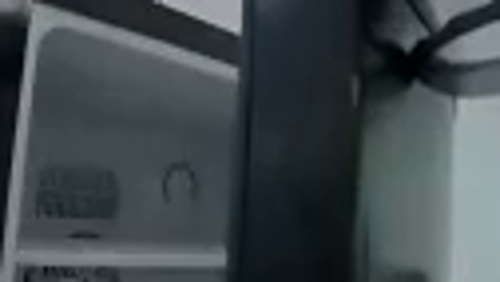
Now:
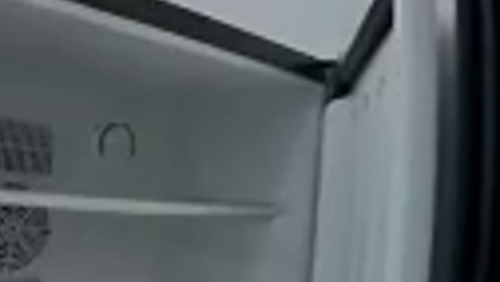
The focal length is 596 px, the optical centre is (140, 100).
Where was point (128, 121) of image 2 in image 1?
[190, 161]
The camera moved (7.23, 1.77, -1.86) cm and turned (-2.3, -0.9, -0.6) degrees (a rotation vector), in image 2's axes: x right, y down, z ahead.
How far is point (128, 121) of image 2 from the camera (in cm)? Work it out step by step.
Match in image 1: (190, 161)
Lens distortion: small
Without the rotation = (190, 161) rotated by (2.3, 0.9, 0.6) degrees = (199, 138)
Disparity in x = 199 - 128 = 71 px
Pixels from centre = 199 - 140 = 59 px
Depth = (focal length · move right - pixels from centre · move ahead) / disparity = (596 · 7.23 - 59 · (-1.86)) / 71 = (4309.08 - (-109.74)) / 71 = 4418.82 / 71 = 62.2 cm
